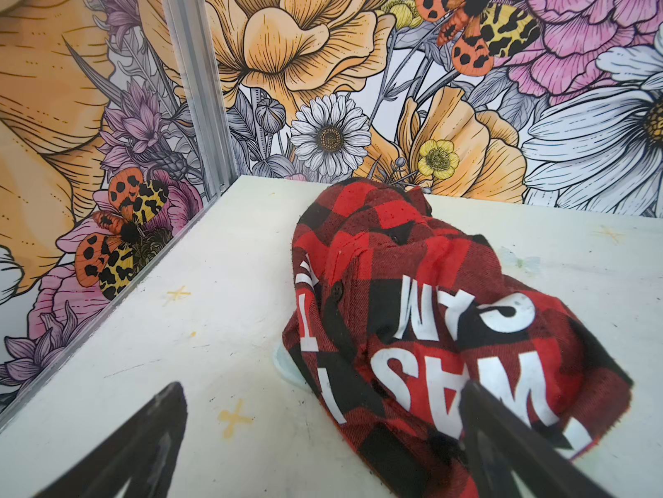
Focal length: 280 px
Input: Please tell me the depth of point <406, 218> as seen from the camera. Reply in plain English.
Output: The camera is separated from point <406, 218> by 22.4 cm.
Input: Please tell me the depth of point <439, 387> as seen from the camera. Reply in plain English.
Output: The camera is separated from point <439, 387> by 15.6 cm.
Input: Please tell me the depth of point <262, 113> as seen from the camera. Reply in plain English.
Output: The camera is separated from point <262, 113> by 44.5 cm.
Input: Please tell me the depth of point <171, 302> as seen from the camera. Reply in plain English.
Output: The camera is separated from point <171, 302> by 27.3 cm.
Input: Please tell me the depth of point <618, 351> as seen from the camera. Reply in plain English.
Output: The camera is separated from point <618, 351> by 24.2 cm.
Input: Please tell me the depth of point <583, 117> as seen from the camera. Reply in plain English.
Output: The camera is separated from point <583, 117> by 36.4 cm.
